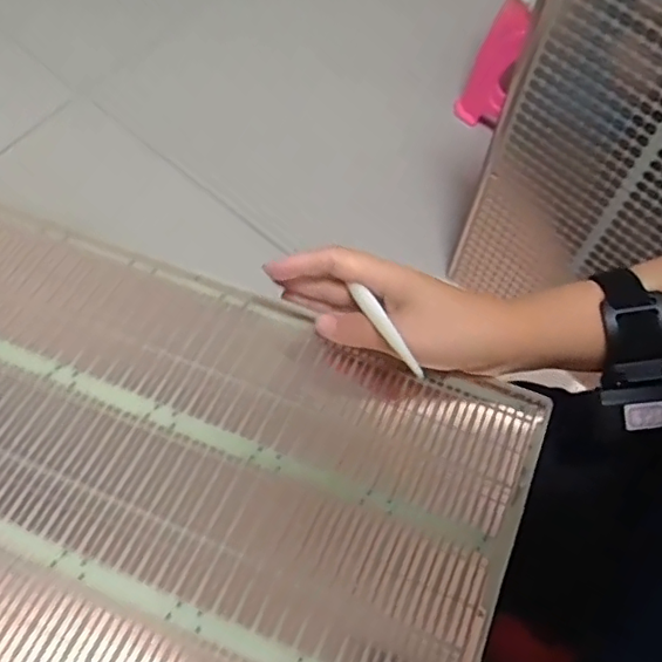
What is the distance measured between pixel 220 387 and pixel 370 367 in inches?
3.70

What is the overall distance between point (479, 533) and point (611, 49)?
1.418 ft

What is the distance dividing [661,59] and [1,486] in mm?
571

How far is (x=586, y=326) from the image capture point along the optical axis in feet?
1.207

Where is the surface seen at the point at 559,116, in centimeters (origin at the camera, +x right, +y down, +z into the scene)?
(22.5, -21.1, 63.2)

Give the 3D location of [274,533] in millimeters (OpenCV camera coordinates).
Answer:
(-30, 112, 370)

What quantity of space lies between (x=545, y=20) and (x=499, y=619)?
1.627 ft

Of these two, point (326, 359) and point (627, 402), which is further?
point (326, 359)

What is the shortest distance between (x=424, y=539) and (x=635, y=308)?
6.85 inches

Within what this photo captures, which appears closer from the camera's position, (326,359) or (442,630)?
(442,630)

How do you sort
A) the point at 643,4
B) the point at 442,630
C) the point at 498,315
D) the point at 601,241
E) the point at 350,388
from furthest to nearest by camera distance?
the point at 601,241 → the point at 643,4 → the point at 350,388 → the point at 498,315 → the point at 442,630

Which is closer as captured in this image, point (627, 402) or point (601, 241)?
point (627, 402)

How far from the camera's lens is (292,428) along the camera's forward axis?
40.0cm

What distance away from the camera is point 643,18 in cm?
51.0

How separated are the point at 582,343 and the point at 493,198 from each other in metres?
0.461

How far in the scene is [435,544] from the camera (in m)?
0.361

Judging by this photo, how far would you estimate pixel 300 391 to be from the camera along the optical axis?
0.413m

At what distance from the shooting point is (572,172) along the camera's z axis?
675 millimetres

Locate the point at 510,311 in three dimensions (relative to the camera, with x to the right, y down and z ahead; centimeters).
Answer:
(10.5, -1.2, 37.8)

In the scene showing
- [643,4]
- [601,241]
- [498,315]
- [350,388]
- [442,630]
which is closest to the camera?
[442,630]

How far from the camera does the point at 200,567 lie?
1.189ft

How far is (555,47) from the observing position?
1.913 feet

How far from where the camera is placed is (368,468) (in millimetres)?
384
